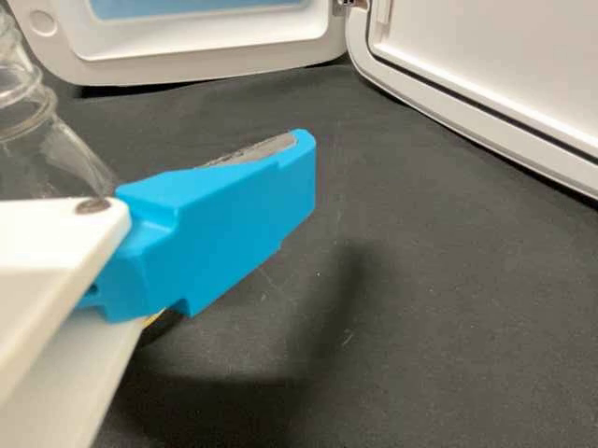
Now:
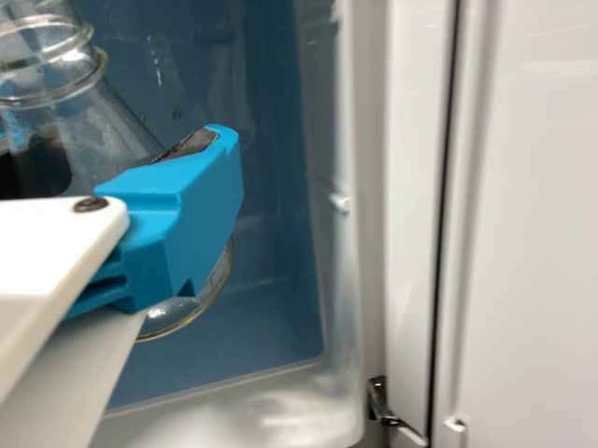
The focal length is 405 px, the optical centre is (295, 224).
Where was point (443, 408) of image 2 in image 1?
out of view
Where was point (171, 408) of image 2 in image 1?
[182, 20]
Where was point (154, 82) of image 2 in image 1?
out of view
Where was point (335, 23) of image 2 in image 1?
out of view
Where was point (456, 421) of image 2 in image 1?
out of view
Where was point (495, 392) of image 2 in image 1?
out of view
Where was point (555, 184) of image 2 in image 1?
out of view
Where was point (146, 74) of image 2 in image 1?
out of view
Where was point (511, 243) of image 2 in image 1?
out of view
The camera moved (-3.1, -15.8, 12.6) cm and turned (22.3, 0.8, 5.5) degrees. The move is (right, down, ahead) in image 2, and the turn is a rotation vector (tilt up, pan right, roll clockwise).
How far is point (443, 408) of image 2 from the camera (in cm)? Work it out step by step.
Match in image 1: out of view, so can't triangulate
Depth ~ 20.6 cm
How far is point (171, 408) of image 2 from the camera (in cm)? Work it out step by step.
Match in image 1: (182, 20)
Lens distortion: small
Without the rotation = (182, 20) rotated by (-22.3, -0.8, -5.5) degrees = (177, 202)
Disparity in y = 202 - 408 = -206 px
Pixels from centre = 202 - 224 = -22 px
Depth = (focal length * move down - pixels from centre * move ahead) / disparity = (405 * (-15.8) - (-22) * 12.6) / (-206) = (-6399 - (-277.2)) / (-206) = -6121.8 / (-206) = 29.7 cm
